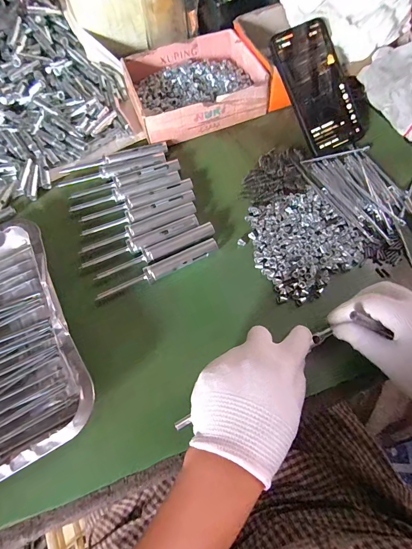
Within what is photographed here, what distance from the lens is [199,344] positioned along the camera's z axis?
33.5 cm

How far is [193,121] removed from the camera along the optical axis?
16.21 inches

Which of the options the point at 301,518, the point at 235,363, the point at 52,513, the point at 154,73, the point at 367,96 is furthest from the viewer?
the point at 154,73

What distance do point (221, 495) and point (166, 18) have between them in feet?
1.919

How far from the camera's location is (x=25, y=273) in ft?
1.214

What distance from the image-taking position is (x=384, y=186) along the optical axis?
15.08 inches

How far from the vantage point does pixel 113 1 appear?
17.88 inches

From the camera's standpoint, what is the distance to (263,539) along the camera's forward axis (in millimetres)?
324

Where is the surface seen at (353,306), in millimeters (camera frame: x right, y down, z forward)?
(131, 29, 279)

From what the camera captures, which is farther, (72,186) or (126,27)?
(126,27)

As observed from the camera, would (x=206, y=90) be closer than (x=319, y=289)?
No

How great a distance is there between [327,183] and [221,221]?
0.463 ft

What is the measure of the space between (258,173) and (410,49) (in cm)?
23.1

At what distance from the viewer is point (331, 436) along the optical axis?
1.287ft

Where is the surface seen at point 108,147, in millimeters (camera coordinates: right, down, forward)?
(-139, -182, 448)

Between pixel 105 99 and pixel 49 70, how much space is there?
0.108m

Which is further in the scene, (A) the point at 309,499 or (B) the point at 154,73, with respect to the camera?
(B) the point at 154,73

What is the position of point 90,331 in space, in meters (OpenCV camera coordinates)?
(-0.122, 0.061, 0.333)

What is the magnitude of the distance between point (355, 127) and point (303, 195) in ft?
0.396

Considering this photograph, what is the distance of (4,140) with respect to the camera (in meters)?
0.435

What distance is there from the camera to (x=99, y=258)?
36.3 centimetres

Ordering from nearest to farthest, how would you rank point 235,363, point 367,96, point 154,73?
point 235,363 < point 367,96 < point 154,73

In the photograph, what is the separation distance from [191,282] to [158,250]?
0.054 m
